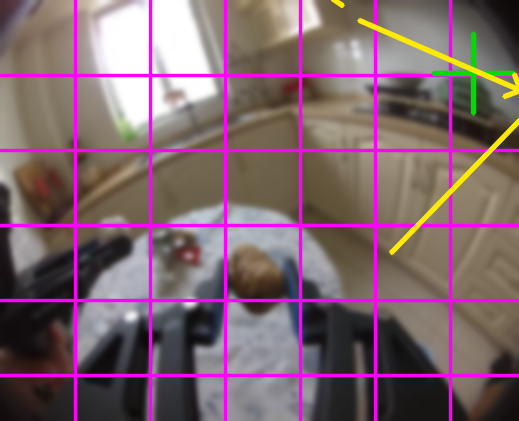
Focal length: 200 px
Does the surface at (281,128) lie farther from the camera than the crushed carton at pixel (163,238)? yes
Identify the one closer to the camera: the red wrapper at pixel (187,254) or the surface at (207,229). Looking at the red wrapper at pixel (187,254) and the surface at (207,229), the camera sits closer to the red wrapper at pixel (187,254).
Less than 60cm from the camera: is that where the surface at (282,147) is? no
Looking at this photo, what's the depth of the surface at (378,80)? The estimated depth of the surface at (378,80) from the camera is 93.3cm.
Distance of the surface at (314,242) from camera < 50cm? yes
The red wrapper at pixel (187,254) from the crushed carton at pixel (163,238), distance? The real-world distance between the red wrapper at pixel (187,254) and the crushed carton at pixel (163,238) is approximately 6.2cm.
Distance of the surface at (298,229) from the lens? Relative to the camera, the surface at (298,229) sits at a depth of 38.7cm.
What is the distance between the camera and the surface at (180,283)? The surface at (180,283) has a depth from the camera of 34.6cm.
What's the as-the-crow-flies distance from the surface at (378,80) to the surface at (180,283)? The straight-line distance between the surface at (378,80) and the surface at (180,283) is 152.7cm.
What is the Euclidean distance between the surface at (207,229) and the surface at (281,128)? The Euclidean distance from the surface at (207,229) to the surface at (281,128) measures 91.6cm.
